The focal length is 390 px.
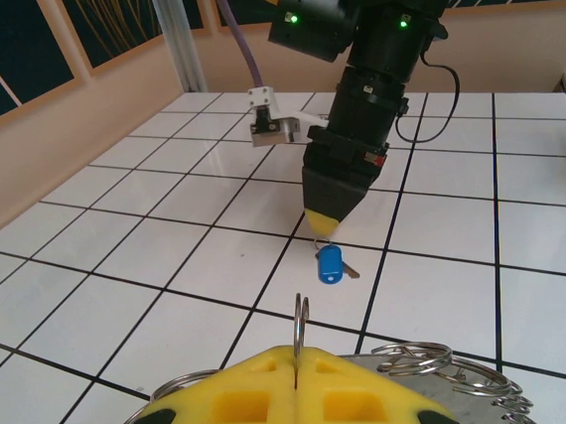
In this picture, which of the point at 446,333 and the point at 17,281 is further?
the point at 17,281

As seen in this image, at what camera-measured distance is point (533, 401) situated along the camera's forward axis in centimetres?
25.0

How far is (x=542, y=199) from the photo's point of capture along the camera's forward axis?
405 millimetres

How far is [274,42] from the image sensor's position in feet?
1.026

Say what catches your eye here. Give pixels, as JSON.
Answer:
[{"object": "keyring", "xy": [299, 326]}]

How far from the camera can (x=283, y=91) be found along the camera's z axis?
842 mm

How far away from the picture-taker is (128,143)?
687 millimetres

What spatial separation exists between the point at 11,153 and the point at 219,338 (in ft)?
1.507

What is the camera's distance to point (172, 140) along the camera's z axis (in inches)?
26.38

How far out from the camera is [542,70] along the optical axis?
64.8cm

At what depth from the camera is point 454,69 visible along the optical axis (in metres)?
0.697

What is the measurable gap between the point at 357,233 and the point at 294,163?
0.174m

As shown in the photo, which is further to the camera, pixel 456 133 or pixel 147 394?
pixel 456 133

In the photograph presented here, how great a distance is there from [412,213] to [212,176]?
0.908 feet

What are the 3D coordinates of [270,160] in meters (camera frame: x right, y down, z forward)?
(-0.017, -0.073, 0.561)

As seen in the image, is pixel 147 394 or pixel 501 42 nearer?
pixel 147 394

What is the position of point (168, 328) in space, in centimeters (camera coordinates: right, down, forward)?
(-10.3, 10.5, 35.2)

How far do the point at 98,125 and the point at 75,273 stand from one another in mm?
366
